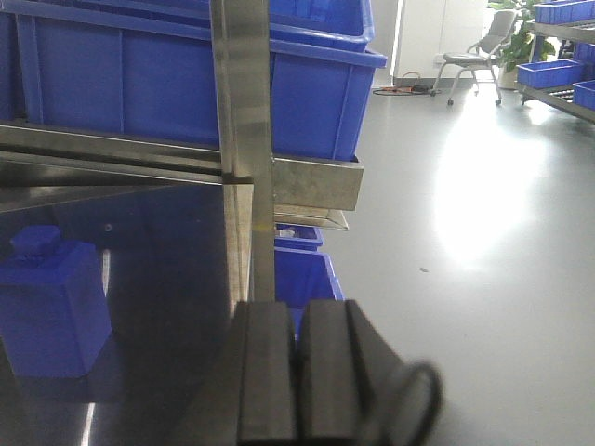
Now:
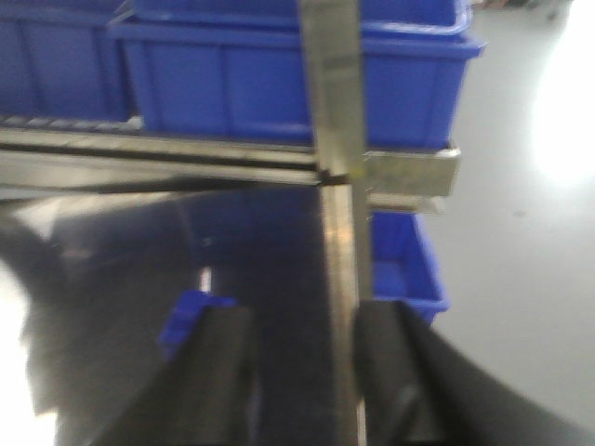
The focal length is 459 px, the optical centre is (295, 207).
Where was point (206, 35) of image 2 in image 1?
[108, 19]
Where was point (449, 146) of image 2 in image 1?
[356, 160]
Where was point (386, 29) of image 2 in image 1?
[295, 31]
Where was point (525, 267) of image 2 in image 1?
[432, 316]
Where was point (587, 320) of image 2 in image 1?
[490, 367]
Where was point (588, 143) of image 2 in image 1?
[484, 208]
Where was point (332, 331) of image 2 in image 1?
[219, 306]
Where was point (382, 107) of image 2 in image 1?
[291, 114]
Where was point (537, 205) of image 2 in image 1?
[442, 260]
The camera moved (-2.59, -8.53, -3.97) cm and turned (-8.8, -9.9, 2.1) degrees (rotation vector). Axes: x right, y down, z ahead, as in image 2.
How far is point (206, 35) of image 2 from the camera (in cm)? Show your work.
Same point in image 1: (108, 19)
Lens distortion: small
Corrected for the turn = (108, 19) rotated by (8.8, 9.9, -2.1) degrees = (177, -50)
Shift in y = -50 - 35 = -85 px
Pixels from centre = -50 - 207 = -257 px
Depth = (focal length * move down - pixels from centre * move ahead) / shift = (459 * (-8.53) - (-257) * (-3.97)) / (-85) = (-3915.27 - 1020.29) / (-85) = -4935.56 / (-85) = 58.1 cm
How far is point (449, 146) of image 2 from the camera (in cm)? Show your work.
Same point in image 1: (356, 160)
Lens distortion: small
Corrected for the turn = (356, 160) rotated by (8.8, 9.9, -2.1) degrees = (439, 80)
Shift in y = 80 - 146 = -66 px
Pixels from centre = 80 - 207 = -127 px
Depth = (focal length * move down - pixels from centre * move ahead) / shift = (459 * (-8.53) - (-127) * (-3.97)) / (-66) = (-3915.27 - 504.19) / (-66) = -4419.46 / (-66) = 67.0 cm
